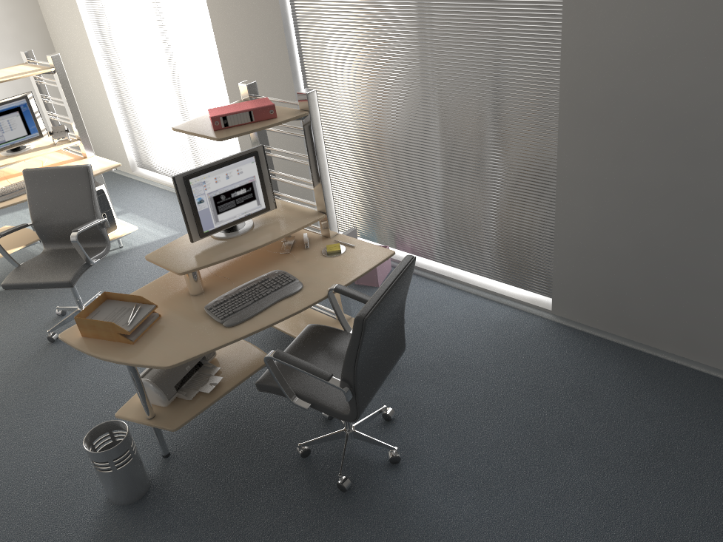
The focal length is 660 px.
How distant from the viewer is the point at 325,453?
3320 millimetres

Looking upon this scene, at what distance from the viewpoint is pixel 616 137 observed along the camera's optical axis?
3.23 metres

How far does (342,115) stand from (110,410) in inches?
94.9

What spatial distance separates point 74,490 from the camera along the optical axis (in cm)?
332

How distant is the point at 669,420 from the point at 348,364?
1710 mm

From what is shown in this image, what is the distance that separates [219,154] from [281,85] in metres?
1.31

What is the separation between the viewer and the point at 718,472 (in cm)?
294

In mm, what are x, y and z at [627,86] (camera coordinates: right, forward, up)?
(1244, 3074, 867)

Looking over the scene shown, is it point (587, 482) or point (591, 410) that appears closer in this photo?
point (587, 482)

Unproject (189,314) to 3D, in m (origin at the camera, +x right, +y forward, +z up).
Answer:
(-0.84, 3.22, -0.21)

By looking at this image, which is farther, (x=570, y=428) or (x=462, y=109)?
(x=462, y=109)

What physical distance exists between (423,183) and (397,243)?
61 cm

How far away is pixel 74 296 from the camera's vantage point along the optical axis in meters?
4.52

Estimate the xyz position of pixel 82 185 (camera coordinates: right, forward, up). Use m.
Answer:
(-1.85, 4.35, 0.56)

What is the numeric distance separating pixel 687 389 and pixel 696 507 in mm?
756

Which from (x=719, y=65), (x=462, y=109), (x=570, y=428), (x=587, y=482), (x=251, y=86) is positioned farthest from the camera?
(x=462, y=109)

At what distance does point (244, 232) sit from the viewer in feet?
11.6

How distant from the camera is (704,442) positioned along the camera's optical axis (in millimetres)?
3092

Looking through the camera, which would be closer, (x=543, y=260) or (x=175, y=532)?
(x=175, y=532)

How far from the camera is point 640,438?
3.16 meters

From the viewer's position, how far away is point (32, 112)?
17.1ft

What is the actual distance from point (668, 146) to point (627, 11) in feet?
2.13

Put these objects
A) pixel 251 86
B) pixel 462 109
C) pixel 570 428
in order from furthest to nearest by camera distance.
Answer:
1. pixel 462 109
2. pixel 251 86
3. pixel 570 428
